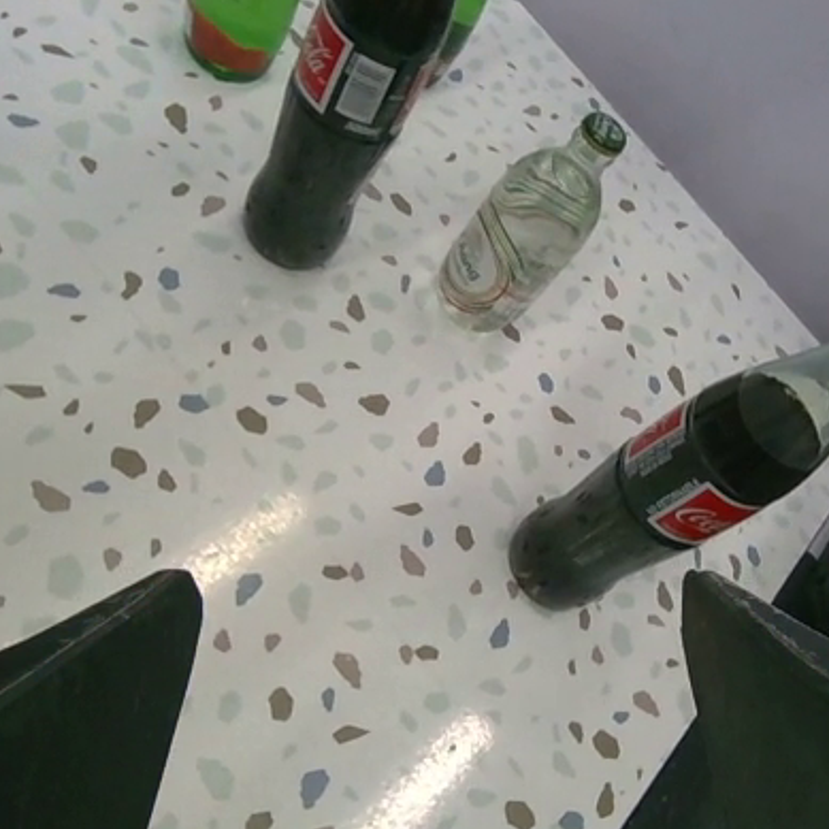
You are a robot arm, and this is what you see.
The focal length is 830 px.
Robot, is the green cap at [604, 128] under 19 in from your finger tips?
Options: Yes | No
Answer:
Yes
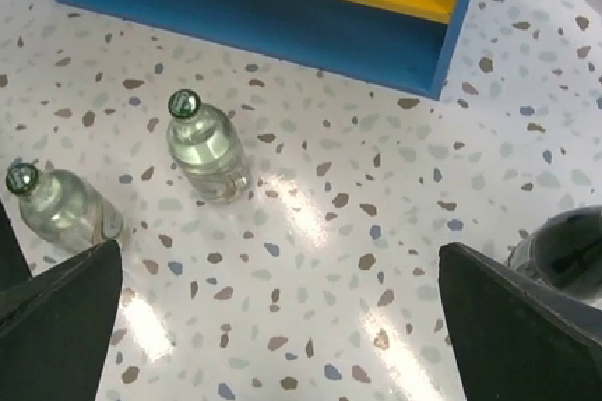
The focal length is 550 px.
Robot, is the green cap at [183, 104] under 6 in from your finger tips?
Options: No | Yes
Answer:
No
